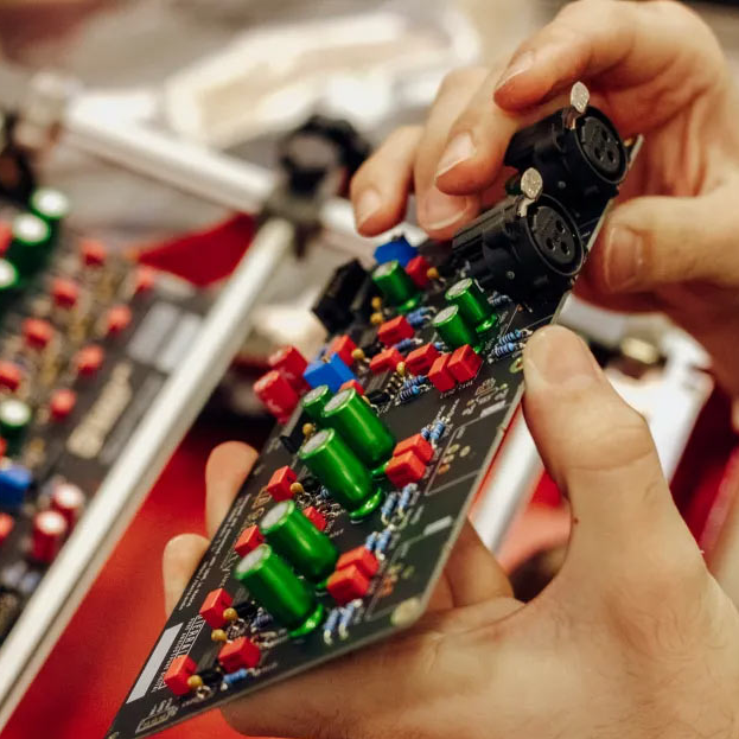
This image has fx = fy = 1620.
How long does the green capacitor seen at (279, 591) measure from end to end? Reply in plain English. Approximately 1 inch.
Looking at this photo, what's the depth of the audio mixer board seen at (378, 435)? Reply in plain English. It's about 19 inches away.
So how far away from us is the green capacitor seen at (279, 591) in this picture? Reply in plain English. I'd say 17 inches.
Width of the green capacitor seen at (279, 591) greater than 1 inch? nope
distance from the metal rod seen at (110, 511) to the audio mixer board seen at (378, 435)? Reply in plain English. Just about 6 inches.
